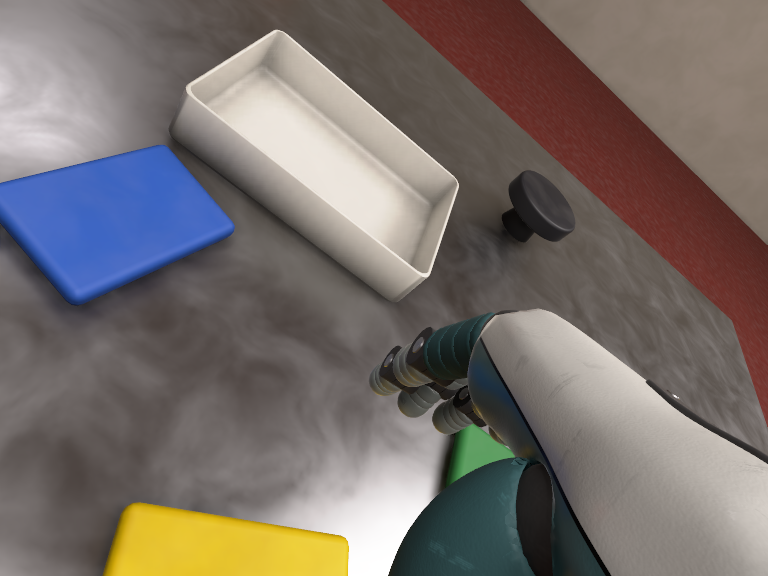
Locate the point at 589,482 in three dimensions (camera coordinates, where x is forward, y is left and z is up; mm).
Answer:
(81, -32, -30)

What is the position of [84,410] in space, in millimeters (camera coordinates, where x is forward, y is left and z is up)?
(256, 147, -60)

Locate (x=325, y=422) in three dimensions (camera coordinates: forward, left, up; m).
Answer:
(0.333, 0.037, -0.086)

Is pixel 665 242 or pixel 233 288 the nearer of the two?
pixel 233 288

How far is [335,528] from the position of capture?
300mm

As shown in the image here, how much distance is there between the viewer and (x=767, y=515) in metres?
0.07

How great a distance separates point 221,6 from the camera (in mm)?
512

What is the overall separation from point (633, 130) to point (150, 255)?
5563mm

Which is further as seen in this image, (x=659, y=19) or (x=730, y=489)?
(x=659, y=19)

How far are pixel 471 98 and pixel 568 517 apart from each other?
0.77 meters

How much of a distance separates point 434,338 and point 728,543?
0.11 meters

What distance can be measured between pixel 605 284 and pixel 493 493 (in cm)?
67.4

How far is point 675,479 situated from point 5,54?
0.43 metres

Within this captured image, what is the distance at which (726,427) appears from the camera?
0.69m

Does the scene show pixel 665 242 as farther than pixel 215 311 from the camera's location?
Yes

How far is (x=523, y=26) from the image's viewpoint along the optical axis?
4616mm

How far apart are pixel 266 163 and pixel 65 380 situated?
0.624ft

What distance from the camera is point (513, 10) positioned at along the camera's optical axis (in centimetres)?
471.1

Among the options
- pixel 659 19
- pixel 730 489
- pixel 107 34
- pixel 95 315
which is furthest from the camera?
pixel 659 19

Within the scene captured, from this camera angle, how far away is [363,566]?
29.8 centimetres

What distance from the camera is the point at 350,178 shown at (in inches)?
19.00

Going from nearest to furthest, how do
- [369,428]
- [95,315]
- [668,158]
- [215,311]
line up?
[95,315]
[215,311]
[369,428]
[668,158]

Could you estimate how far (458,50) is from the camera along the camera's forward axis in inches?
129.27
